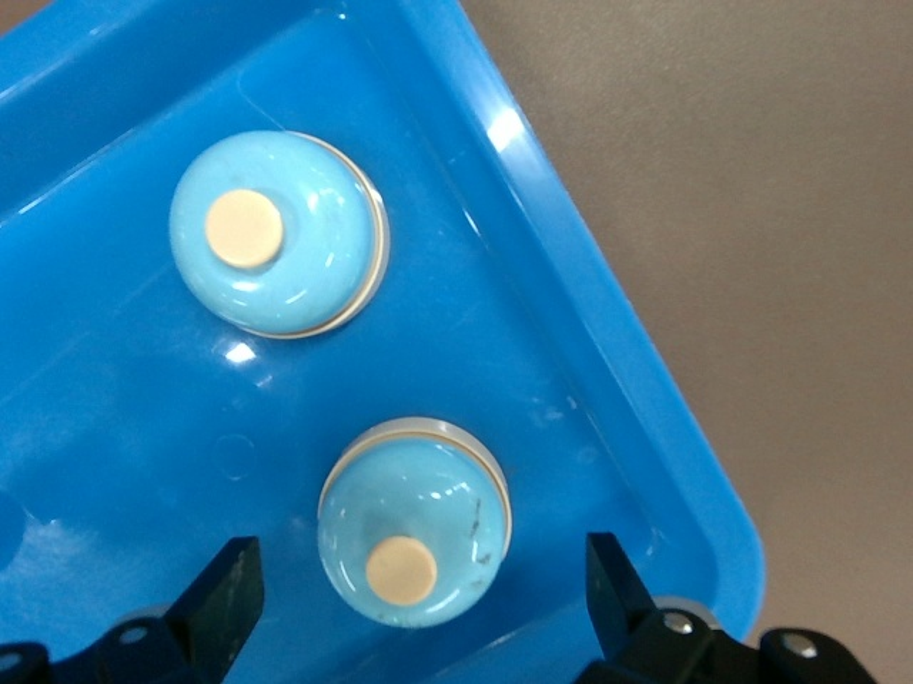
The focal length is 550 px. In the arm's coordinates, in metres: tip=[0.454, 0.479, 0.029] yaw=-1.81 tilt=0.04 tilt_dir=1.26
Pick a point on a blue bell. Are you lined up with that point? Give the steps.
Blue bell: at (411, 522)
Where the gripper would land: (423, 544)
Error right in the picture ≈ -0.002 m
Error up in the picture ≈ 0.009 m
Picture right, in the arm's axes = (cos(yaw), sin(yaw)) = (cos(-1.81), sin(-1.81)) = (-0.237, -0.972)
Picture up, in the arm's axes = (-sin(yaw), cos(yaw)) = (0.972, -0.237)
Move = error right × picture right + error up × picture up = -0.002 × (-0.237, -0.972) + 0.009 × (0.972, -0.237) = (0.009, 0.000) m
Goal = tip + move = (0.454, 0.479) + (0.009, 0.000) = (0.463, 0.479) m
Length of the move = √(0.009² + 0.000²) = 0.009 m
Lined up (within 0.02 m)? 0.009 < 0.02, so yes
